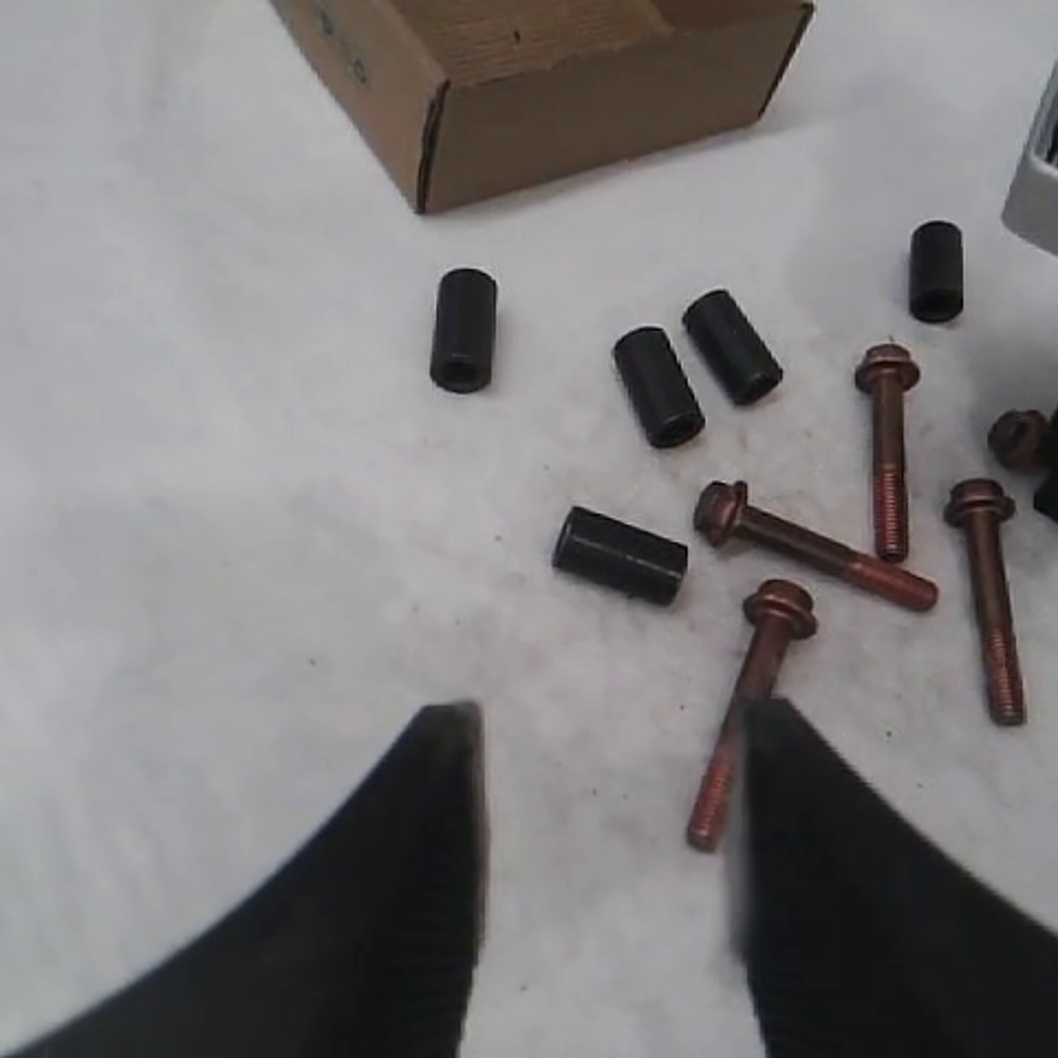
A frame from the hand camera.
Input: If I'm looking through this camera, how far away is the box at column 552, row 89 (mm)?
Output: About 333 millimetres.
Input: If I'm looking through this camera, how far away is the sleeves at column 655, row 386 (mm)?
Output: About 317 millimetres.
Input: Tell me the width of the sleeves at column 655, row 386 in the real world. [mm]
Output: About 18 millimetres.
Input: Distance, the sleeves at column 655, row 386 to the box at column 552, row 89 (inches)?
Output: About 4 inches.
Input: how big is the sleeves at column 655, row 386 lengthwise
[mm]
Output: About 36 millimetres.
